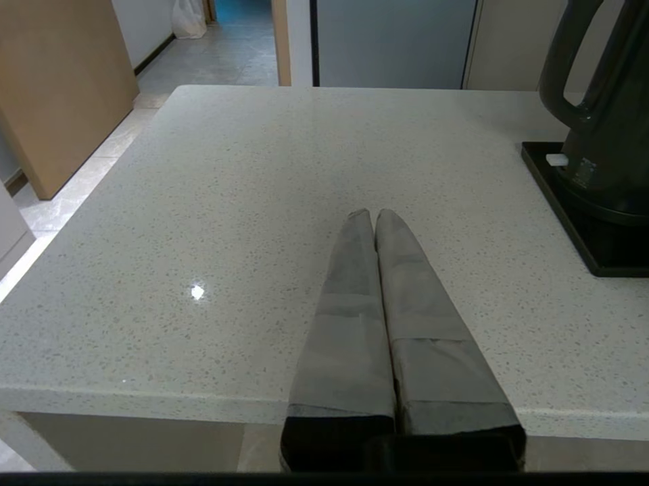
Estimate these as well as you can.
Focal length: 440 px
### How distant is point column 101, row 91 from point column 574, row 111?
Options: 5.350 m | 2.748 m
2.748 m

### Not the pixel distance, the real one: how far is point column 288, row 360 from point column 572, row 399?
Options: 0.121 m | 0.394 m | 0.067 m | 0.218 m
0.218 m

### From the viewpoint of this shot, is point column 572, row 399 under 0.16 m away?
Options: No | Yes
No

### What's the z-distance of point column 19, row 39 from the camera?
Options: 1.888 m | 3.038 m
1.888 m

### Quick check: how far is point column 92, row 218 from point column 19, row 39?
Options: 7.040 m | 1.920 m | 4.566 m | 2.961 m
1.920 m

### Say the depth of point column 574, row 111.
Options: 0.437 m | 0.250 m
0.437 m

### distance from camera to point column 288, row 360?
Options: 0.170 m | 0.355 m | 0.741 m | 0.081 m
0.355 m

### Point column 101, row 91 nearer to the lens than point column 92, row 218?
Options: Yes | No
No

